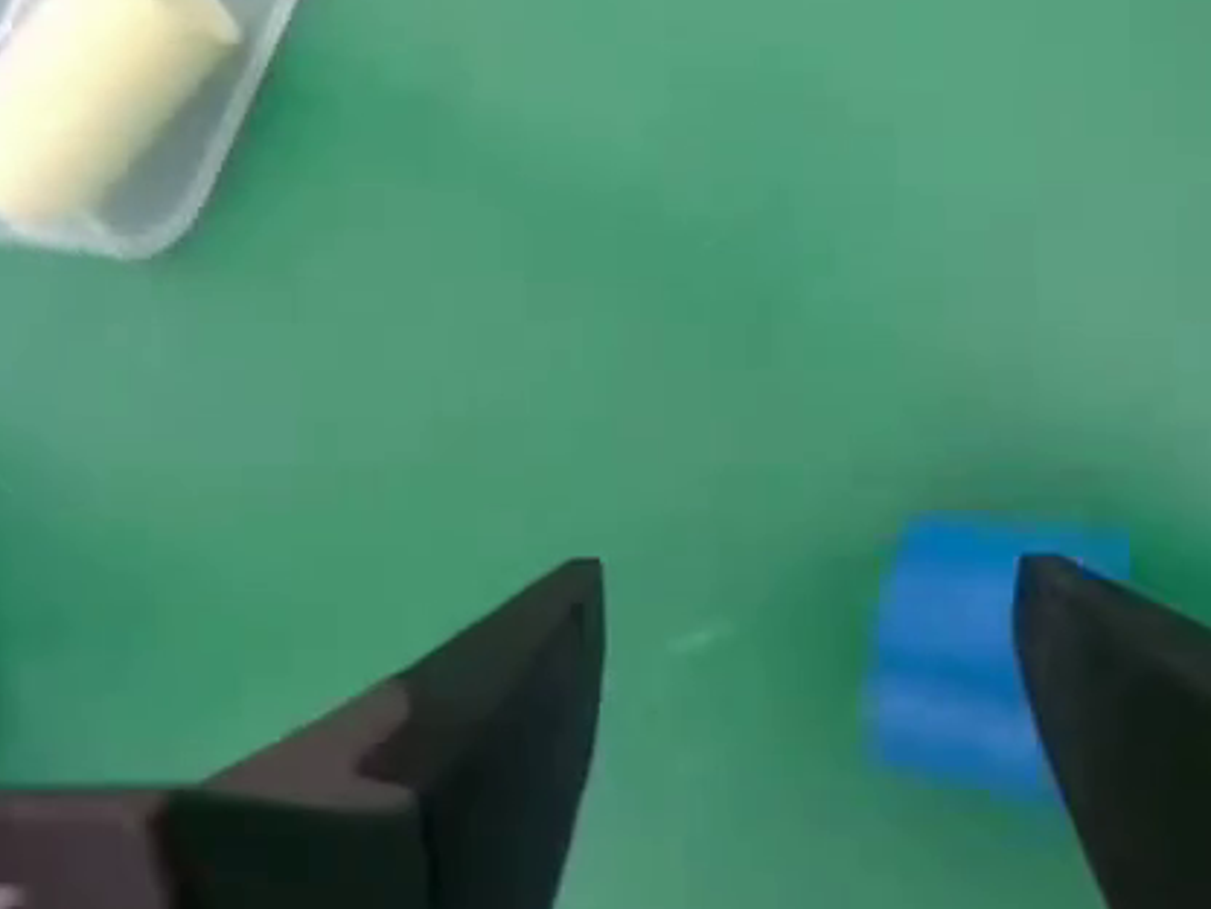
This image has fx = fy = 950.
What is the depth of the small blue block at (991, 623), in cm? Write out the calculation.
Real span ≈ 3.6 cm
Opposite edges: (949, 779), (1019, 523)
Apparent span = √((1019 - 949)² + (779 - 523)²) = 265 px
Distance = focal length · real span / apparent span = 950 · 3.6 / 265 = 12.9 cm
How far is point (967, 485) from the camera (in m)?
0.146
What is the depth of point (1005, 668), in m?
0.124
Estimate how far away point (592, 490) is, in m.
0.169
